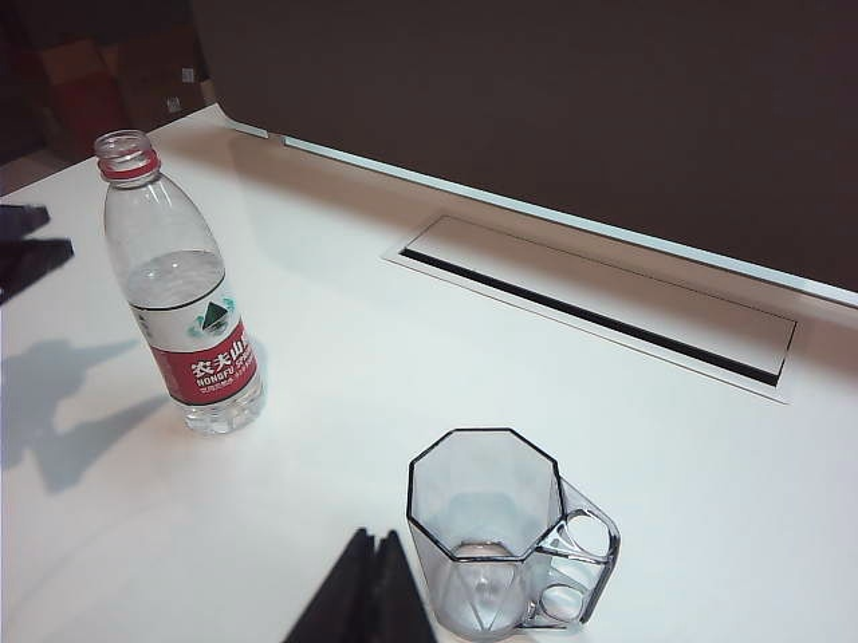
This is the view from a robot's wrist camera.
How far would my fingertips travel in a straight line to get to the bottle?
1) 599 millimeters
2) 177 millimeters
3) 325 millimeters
3) 325 millimeters

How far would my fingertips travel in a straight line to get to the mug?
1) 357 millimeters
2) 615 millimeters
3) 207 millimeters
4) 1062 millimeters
3) 207 millimeters

